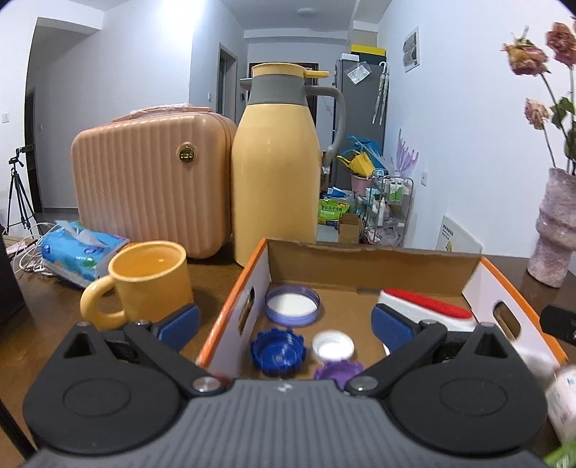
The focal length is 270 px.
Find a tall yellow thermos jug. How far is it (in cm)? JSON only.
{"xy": [277, 155], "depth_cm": 35.6}
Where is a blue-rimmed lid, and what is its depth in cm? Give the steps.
Pixel: (291, 304)
Edge pixels: (265, 305), (319, 305)
Size in the image = 319 - 265 = 54 px
Actual size ~ 6.8 cm
Depth = focal length * actual size / size in the image = 270 * 6.8 / 54 = 34.0 cm
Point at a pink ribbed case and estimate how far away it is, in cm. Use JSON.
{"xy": [135, 187], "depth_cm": 37.7}
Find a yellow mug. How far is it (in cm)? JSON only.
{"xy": [136, 269], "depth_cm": 30.9}
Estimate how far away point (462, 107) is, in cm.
107.0
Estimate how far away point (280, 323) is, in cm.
30.4
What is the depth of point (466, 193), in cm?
110.6
